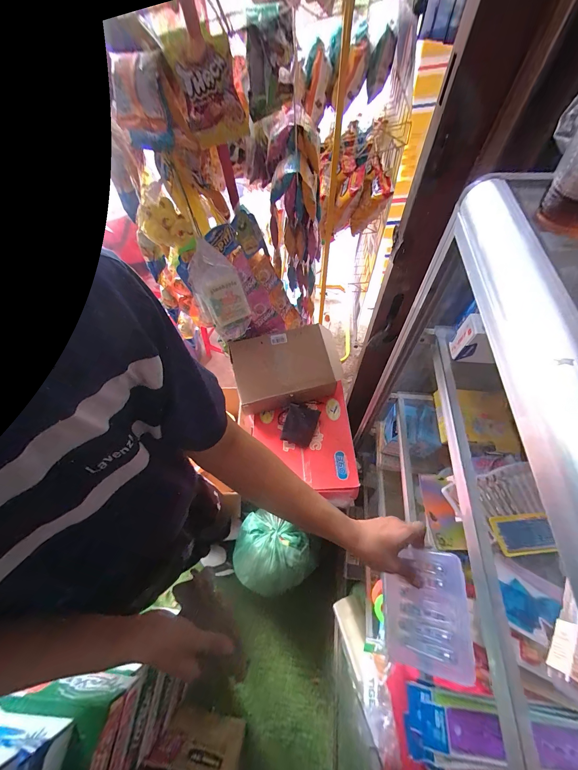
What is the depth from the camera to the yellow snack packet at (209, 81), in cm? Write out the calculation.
Edge pixels: (181, 28), (211, 147)
Real span parallel to the image plane ≈ 19.2 cm
Apparent span = √((211 − 181)² + (147 − 28)²) = 123 px
Focal length ≈ 280 px
Depth = focal length × real span / apparent span = 280 × 19.2 / 123 = 43.7 cm
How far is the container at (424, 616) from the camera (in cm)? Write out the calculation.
Edge pixels: (423, 547), (432, 676)
Real span parallel to the image plane ≈ 19.3 cm
Apparent span = √((432 − 423)² + (676 − 547)²) = 129 px
Depth = focal length × real span / apparent span = 280 × 19.3 / 129 = 41.9 cm
